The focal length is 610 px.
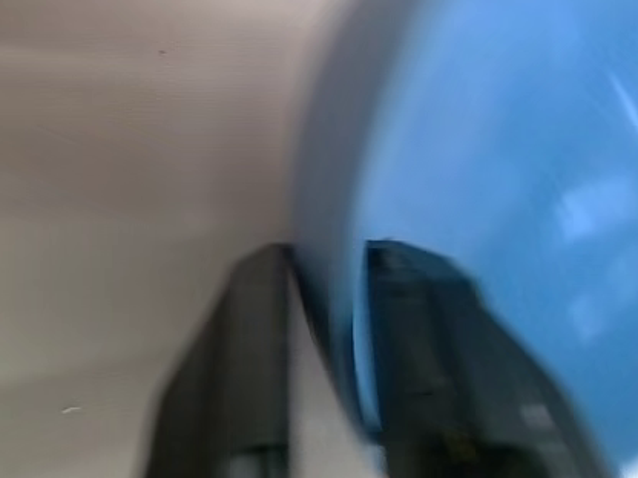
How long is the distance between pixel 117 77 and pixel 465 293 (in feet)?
0.233

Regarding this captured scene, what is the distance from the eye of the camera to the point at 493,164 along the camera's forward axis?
5.18 inches

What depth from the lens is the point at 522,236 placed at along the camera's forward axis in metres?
0.141

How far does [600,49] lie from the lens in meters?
0.131

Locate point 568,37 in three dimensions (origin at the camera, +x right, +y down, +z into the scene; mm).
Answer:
(51, -42, 126)

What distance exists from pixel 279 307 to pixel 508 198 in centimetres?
8.1

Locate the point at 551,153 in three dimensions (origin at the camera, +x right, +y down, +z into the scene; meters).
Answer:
(0.052, -0.019, 0.138)

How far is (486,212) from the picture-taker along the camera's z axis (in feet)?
0.443

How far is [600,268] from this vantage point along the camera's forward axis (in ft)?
0.491

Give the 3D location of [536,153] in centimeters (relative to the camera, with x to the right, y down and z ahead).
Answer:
(4.8, -1.9, 13.6)

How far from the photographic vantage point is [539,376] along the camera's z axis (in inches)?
2.75

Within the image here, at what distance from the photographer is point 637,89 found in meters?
0.140

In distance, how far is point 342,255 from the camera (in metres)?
0.079

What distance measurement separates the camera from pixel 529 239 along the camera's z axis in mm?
142
